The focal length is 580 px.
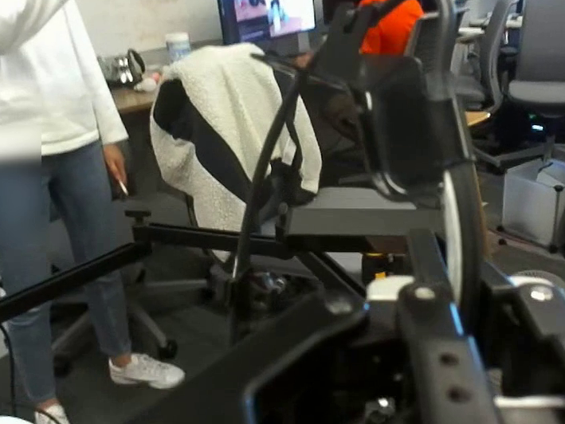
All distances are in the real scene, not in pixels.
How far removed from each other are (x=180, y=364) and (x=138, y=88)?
38.54 inches

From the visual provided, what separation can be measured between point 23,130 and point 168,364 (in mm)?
932

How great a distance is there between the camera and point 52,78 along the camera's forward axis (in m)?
1.33

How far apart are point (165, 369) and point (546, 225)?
5.316ft

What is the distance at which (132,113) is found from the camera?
6.753 feet

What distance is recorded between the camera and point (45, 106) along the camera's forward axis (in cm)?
134.2

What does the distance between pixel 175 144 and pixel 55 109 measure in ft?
1.00

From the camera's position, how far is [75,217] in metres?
1.57

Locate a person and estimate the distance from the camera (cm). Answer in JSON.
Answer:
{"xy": [21, 65], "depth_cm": 127.9}

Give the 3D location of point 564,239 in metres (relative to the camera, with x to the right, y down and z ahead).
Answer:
(1.211, 0.119, 2.406)

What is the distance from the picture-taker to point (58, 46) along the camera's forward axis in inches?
52.53

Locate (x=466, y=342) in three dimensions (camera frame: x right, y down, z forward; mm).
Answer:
(30, 21, 94)

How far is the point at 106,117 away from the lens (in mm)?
1505

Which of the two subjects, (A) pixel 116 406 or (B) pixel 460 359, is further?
(A) pixel 116 406

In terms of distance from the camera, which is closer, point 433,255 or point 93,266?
point 433,255

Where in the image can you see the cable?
(463,224)

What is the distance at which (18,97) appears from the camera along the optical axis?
1301 mm

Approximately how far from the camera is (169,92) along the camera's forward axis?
154.1 centimetres

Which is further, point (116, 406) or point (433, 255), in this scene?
point (116, 406)
